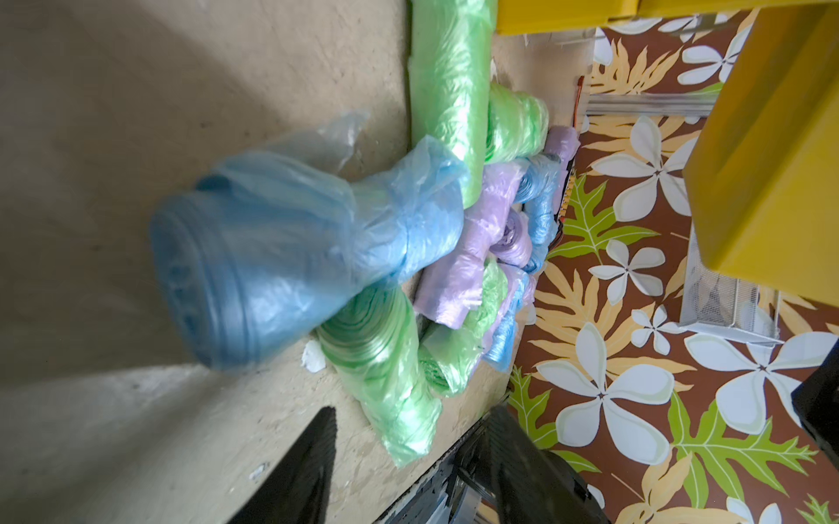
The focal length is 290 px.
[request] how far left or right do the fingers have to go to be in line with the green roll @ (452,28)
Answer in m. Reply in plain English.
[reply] Something like 0.014 m to the right.
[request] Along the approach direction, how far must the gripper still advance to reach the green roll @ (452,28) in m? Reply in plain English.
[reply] The green roll @ (452,28): 0.072 m.
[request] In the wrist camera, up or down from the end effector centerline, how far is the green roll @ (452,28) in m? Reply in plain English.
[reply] Shift 0.110 m up to line up.
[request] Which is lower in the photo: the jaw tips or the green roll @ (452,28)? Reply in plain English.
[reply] In the photo, the jaw tips appear lower than the green roll @ (452,28).
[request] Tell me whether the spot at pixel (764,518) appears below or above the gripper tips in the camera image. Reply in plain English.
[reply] The spot at pixel (764,518) appears below the gripper tips in the camera image.
